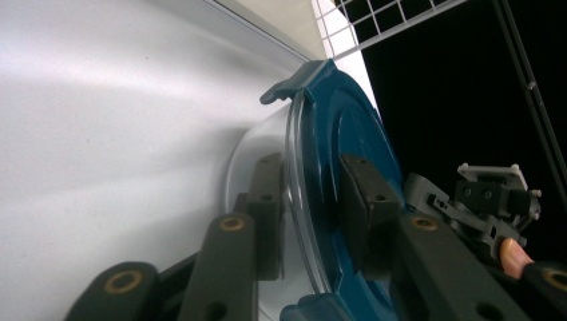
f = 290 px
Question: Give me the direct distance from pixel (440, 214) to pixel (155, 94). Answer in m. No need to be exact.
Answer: Just about 0.22 metres.

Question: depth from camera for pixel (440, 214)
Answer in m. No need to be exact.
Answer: Close to 0.23 metres.

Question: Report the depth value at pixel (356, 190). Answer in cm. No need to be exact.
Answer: Pixel (356, 190) sits about 8 centimetres away.

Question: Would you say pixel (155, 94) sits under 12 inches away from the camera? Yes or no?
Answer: Yes

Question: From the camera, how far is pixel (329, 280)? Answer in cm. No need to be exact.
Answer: The camera is 9 centimetres from pixel (329, 280).

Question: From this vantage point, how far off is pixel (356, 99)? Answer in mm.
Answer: Estimated at 183 millimetres.

